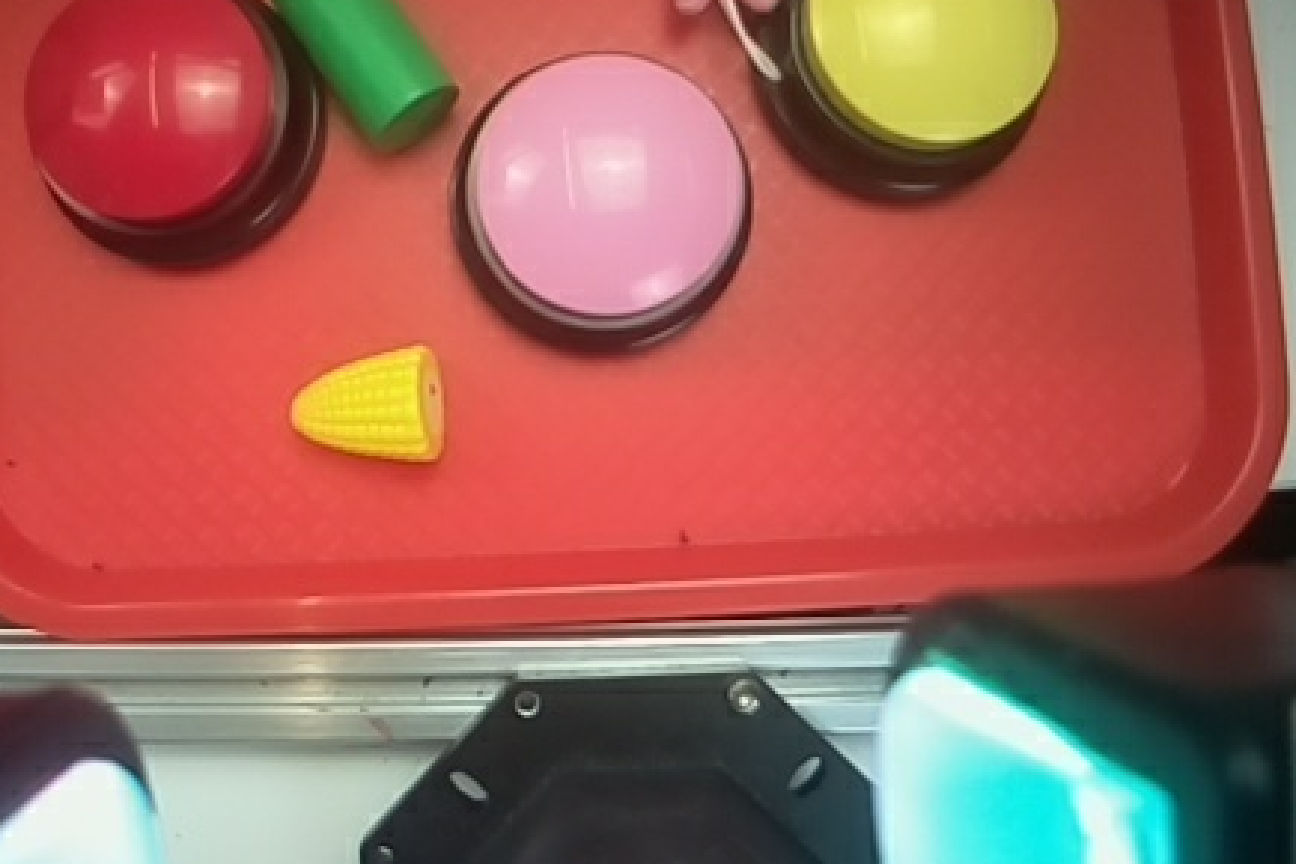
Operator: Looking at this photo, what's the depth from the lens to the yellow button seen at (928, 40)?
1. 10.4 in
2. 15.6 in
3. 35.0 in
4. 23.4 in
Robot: 1. 10.4 in
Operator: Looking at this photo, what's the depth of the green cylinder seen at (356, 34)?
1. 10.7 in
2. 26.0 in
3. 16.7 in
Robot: 1. 10.7 in
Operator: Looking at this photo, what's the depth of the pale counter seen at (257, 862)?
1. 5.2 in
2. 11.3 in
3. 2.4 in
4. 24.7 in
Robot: 2. 11.3 in
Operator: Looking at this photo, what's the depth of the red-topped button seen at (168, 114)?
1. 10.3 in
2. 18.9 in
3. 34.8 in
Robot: 1. 10.3 in
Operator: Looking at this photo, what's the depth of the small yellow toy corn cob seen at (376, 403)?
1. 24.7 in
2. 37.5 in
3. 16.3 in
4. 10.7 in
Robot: 4. 10.7 in
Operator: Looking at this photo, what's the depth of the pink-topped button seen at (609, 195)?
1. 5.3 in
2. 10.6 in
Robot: 2. 10.6 in
